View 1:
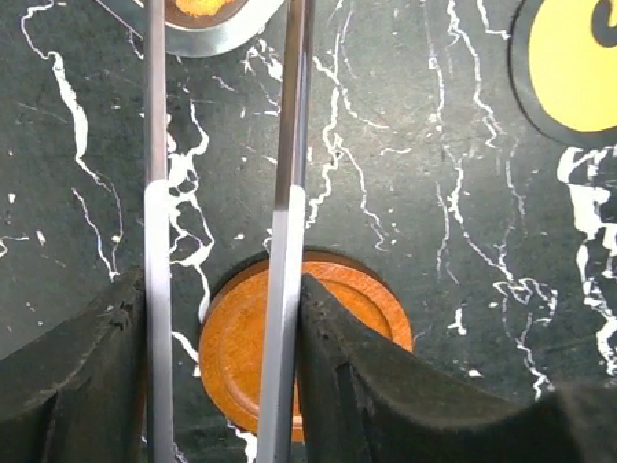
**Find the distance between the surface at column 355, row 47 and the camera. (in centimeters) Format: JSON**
{"value_cm": 26.2}

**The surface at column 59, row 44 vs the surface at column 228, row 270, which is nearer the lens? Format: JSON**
{"value": "surface at column 59, row 44"}

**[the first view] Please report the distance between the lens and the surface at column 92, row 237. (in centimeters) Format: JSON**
{"value_cm": 28.2}

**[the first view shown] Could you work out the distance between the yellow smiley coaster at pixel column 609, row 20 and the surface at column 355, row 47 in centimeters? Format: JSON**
{"value_cm": 10.9}

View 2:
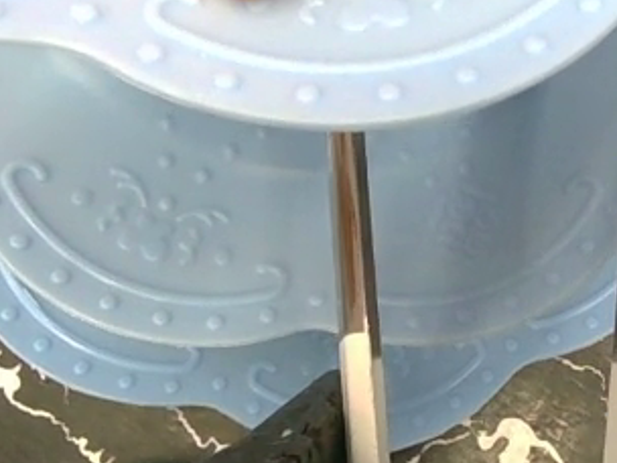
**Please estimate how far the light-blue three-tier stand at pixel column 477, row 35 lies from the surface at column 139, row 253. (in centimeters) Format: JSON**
{"value_cm": 10.8}

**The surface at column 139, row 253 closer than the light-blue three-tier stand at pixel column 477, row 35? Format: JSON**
{"value": false}

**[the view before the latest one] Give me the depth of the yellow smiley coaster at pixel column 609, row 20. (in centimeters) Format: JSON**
{"value_cm": 26.8}

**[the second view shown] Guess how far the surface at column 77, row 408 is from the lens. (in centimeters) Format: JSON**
{"value_cm": 28.8}

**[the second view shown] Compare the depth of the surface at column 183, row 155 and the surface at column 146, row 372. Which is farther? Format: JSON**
{"value": "surface at column 146, row 372"}

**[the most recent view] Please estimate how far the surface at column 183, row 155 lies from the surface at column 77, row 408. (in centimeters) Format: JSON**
{"value_cm": 13.1}

